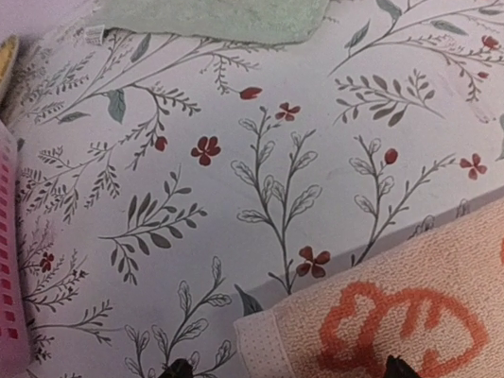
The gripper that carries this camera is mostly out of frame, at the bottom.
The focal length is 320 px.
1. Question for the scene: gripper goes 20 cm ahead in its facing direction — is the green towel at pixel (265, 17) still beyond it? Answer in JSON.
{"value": false}
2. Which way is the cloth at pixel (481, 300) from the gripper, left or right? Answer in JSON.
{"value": "right"}
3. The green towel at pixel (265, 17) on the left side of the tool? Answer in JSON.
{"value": true}
